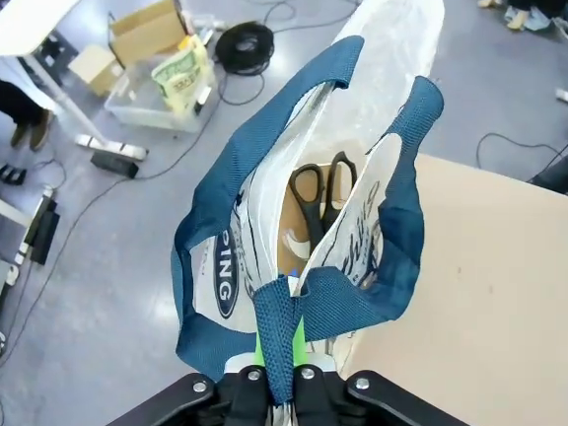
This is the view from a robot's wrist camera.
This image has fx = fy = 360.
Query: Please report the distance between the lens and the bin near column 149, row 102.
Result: 1.68m.
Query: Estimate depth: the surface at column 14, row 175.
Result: 1.77m.
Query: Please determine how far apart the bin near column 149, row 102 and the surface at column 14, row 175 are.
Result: 1.04m.
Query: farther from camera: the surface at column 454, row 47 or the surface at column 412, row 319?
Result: The surface at column 454, row 47.
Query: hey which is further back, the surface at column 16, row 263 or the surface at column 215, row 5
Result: The surface at column 215, row 5.
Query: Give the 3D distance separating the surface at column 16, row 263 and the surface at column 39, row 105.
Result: 1.09m.
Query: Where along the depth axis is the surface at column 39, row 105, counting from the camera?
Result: 1.94m.
